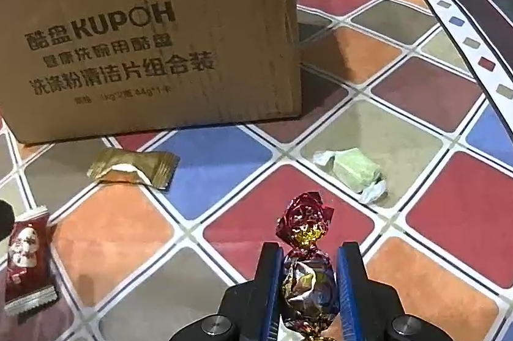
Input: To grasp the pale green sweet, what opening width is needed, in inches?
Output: 0.8
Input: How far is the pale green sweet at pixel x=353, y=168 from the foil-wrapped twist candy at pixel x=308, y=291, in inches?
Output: 4.3
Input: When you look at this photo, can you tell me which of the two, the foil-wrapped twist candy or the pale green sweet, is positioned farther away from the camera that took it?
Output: pale green sweet
